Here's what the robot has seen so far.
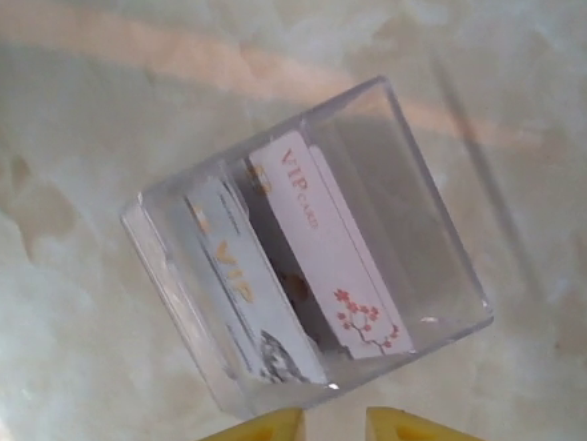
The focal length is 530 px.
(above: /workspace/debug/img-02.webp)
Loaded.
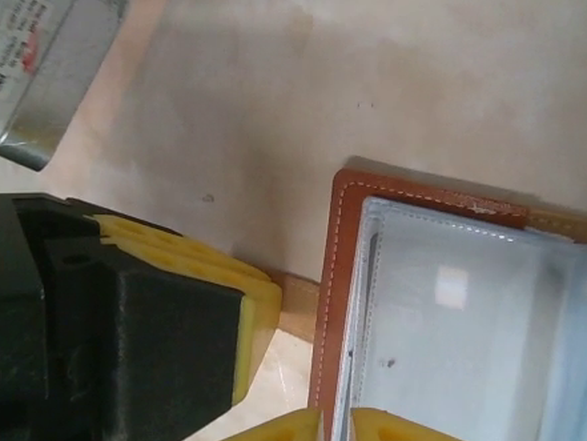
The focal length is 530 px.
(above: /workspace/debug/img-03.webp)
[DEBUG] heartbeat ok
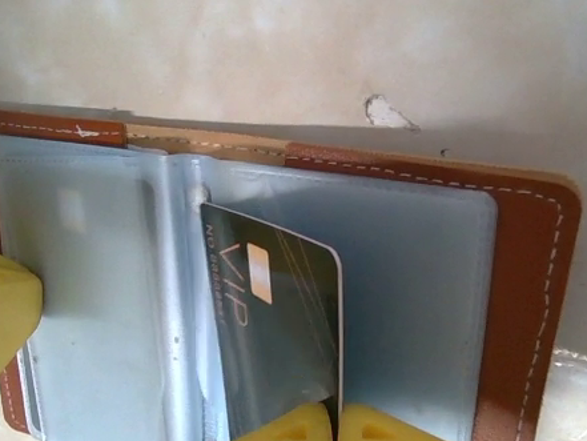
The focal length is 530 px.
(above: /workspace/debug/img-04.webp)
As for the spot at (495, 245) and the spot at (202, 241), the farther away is the spot at (202, 241).
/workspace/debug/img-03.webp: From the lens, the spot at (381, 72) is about 15 centimetres away.
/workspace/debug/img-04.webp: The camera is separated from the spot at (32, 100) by 14 centimetres.
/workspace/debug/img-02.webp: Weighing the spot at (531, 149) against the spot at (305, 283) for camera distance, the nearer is the spot at (305, 283).
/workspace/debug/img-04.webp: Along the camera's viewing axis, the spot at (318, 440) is 8 centimetres out.
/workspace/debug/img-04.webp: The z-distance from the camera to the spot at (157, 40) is 12 centimetres.
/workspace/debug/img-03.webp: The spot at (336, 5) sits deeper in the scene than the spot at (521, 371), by 3 centimetres.
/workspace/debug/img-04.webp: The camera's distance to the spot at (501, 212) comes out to 9 centimetres.
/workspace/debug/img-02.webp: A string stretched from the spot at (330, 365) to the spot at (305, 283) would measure 6 centimetres.
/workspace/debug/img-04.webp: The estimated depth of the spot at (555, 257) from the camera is 9 centimetres.
